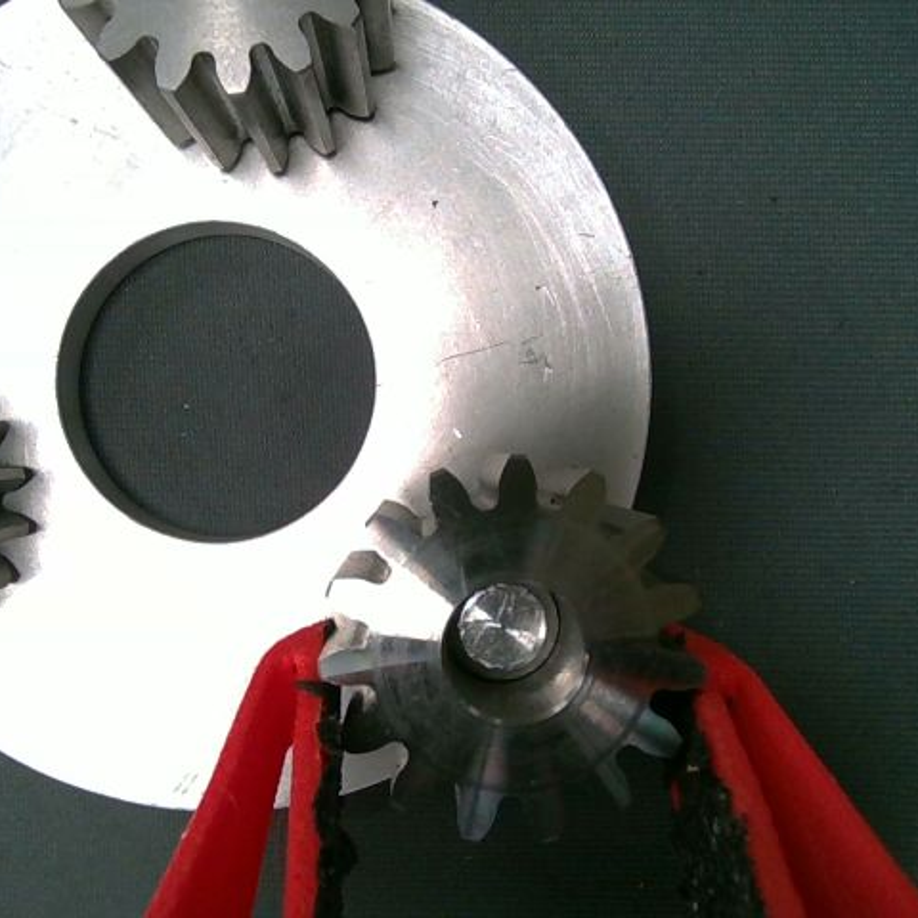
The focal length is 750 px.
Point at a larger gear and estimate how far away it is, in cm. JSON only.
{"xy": [519, 754], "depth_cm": 7.7}
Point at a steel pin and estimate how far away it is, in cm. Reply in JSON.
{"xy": [500, 628], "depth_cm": 7.9}
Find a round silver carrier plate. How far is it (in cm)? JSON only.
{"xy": [524, 285], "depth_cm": 11.5}
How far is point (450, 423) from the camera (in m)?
0.116
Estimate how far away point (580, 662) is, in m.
0.078
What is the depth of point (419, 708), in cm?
7.8
